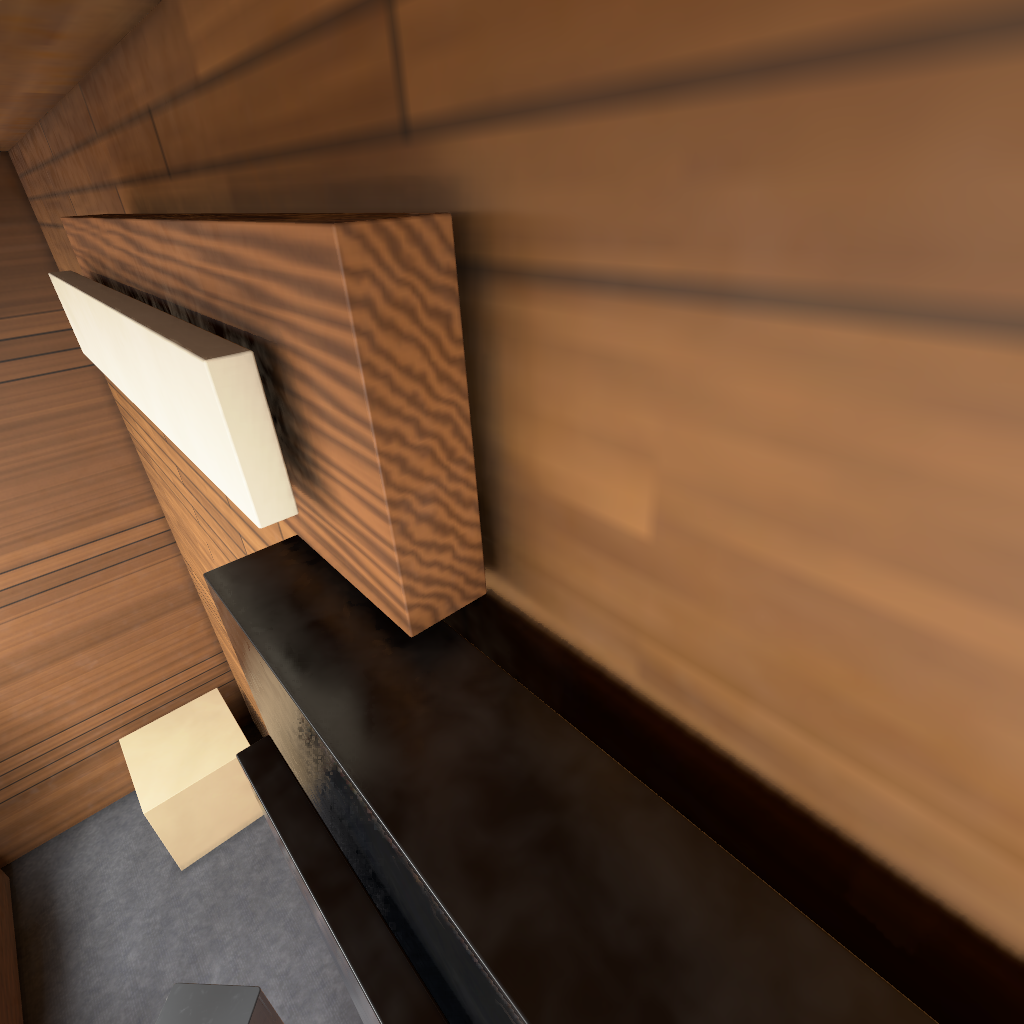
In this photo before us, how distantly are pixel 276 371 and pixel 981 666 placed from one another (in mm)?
420

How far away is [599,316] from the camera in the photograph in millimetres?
288

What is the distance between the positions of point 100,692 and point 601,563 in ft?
10.231

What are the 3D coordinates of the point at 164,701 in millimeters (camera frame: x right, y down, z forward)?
(-1776, 968, 2843)

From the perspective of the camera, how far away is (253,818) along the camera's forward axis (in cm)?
271.9

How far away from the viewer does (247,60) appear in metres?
0.457

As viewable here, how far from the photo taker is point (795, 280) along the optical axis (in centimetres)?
21.3

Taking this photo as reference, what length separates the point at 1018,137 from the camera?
0.156 m

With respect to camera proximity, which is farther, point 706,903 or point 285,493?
point 285,493

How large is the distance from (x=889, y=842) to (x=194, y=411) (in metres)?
0.500

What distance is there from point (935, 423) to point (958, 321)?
35 mm

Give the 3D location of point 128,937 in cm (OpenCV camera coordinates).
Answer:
(-160.2, 177.8, 232.5)

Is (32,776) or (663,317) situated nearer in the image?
(663,317)

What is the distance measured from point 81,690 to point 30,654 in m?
0.293

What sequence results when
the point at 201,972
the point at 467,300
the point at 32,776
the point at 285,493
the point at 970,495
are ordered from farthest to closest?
1. the point at 32,776
2. the point at 201,972
3. the point at 285,493
4. the point at 467,300
5. the point at 970,495

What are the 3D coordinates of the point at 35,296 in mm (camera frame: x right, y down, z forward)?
(-1703, -770, 1988)

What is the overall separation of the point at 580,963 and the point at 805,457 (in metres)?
0.238

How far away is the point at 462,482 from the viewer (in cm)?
37.1

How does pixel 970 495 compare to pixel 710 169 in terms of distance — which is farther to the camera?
pixel 710 169

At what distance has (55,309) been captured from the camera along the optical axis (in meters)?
2.036

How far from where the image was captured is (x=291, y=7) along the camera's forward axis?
0.385 m

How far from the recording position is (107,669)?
102.42 inches

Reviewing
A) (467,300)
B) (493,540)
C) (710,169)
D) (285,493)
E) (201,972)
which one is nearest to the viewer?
(710,169)
